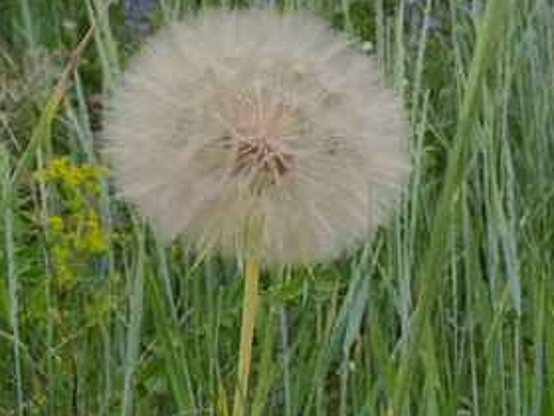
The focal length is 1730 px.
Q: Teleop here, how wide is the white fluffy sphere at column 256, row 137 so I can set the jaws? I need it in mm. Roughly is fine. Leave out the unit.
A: 99
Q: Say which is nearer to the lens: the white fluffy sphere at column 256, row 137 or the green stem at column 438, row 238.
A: green stem
